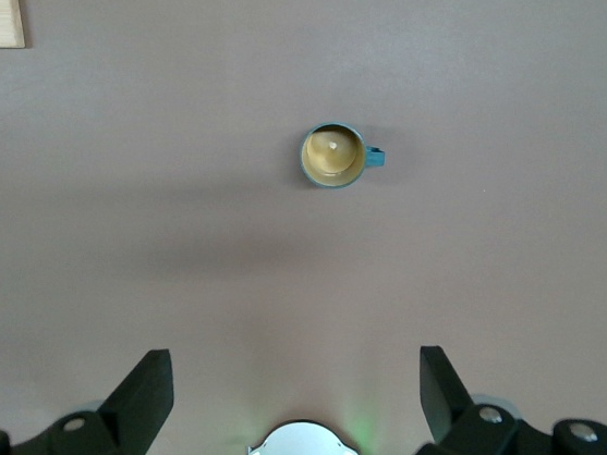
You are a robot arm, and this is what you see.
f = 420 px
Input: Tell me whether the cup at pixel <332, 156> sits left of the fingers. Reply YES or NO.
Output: NO
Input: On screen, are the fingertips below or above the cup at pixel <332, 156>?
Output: below
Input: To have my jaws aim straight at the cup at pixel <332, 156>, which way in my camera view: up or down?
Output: up
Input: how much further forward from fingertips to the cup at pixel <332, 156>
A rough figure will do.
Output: around 43 cm
